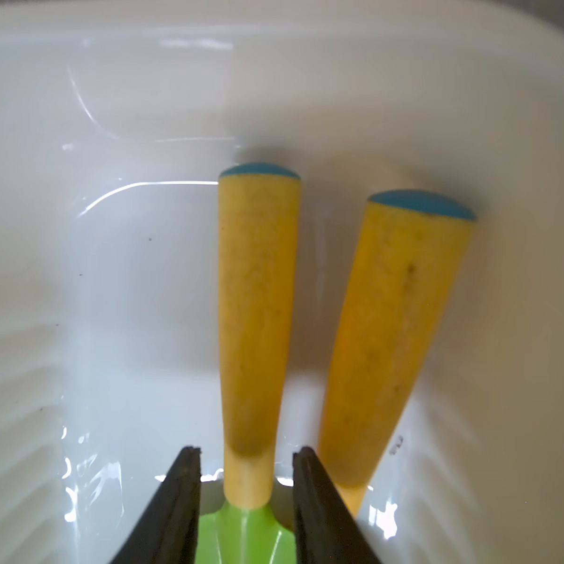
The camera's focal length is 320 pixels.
hand lateral shift for the yellow handle at pixel column 257, row 189 (cm; count right as positive) ... +0.5
forward reach from the gripper tips to the yellow handle at pixel column 257, row 189 (cm) ... 2.1
